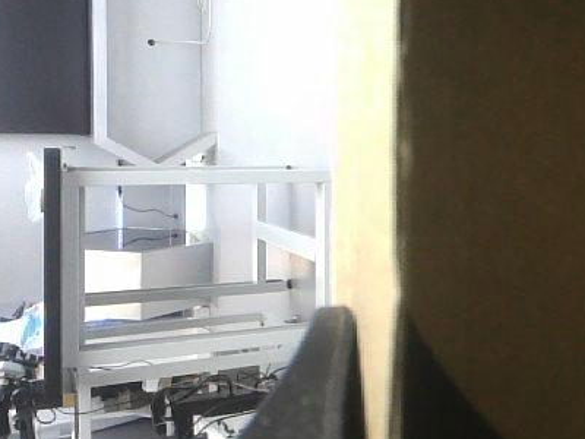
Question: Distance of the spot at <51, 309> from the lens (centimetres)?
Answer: 217.4 centimetres

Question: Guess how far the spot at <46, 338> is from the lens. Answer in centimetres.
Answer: 219.5 centimetres

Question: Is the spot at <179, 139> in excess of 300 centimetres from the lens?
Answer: Yes

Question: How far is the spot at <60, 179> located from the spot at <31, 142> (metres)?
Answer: 2.841 metres

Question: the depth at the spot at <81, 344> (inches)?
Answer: 94.2 inches

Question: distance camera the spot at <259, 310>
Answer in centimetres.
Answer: 341.6 centimetres

